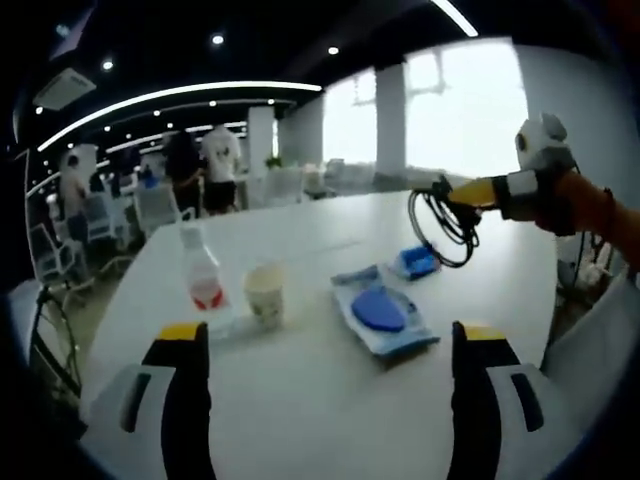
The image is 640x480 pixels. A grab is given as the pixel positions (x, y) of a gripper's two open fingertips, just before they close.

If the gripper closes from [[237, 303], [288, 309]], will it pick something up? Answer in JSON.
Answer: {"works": false, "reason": "blocked"}

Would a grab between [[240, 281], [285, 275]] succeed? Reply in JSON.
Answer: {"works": false, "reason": "slips"}

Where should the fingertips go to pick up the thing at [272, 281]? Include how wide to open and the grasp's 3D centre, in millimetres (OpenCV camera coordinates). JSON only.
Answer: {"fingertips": [[243, 293], [287, 292]], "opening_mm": 71, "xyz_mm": [-98, 91, 308]}

